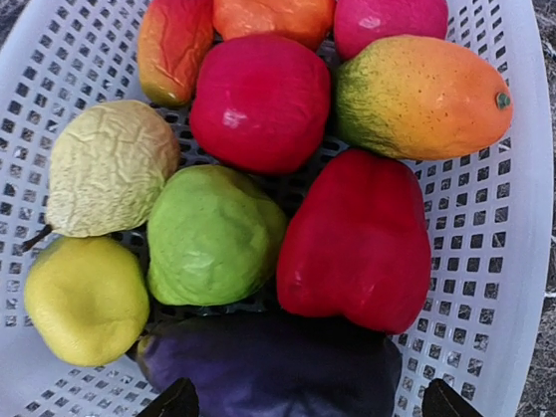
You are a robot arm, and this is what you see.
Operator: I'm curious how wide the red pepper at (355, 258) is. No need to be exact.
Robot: 63 mm
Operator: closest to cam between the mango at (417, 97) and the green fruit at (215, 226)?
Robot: the mango
